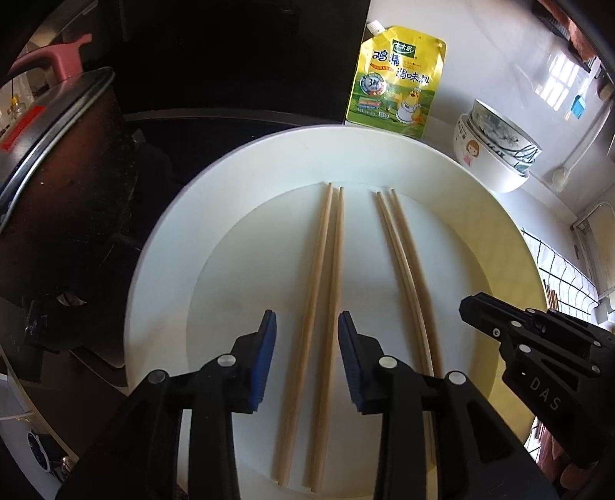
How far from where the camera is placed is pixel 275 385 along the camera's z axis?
0.132 meters

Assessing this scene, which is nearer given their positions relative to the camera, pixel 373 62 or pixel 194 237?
pixel 194 237

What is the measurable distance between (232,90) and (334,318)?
321mm

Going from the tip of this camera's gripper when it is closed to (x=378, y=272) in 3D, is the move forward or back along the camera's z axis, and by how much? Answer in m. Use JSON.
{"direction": "forward", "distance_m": 0.043}

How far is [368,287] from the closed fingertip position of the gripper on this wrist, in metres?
0.059

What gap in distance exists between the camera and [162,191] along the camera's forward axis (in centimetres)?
16.8

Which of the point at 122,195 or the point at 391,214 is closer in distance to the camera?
the point at 122,195

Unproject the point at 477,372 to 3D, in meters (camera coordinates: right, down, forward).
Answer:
(0.143, 0.096, 0.142)

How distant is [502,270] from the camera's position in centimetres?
16.2

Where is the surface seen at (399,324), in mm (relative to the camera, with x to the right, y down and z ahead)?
(67, 48, 157)

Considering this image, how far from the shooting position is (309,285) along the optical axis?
0.530 ft

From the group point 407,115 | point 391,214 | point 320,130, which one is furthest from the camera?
point 407,115

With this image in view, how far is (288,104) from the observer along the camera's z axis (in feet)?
0.896

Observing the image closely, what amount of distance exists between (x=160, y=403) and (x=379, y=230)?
185 millimetres

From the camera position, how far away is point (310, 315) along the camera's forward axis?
15.1 centimetres

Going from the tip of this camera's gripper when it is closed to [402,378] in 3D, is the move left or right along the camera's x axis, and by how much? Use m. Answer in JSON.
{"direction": "right", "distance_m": 0.032}

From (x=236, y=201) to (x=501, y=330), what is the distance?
0.199m

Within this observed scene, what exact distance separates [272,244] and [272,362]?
8.5cm

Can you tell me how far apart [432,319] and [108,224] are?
9.80 inches

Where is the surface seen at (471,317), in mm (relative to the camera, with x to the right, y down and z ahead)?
(110, 40, 127)

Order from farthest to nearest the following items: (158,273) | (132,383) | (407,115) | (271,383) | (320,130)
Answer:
(407,115), (320,130), (271,383), (158,273), (132,383)

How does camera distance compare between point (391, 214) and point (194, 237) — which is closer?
point (194, 237)

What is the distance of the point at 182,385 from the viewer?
7.0 centimetres

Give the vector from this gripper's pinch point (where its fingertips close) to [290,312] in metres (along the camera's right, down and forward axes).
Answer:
(-0.011, 0.001, 0.023)

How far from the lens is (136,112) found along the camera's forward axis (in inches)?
11.42

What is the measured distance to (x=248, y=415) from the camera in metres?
0.121

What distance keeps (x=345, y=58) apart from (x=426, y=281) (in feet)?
0.846
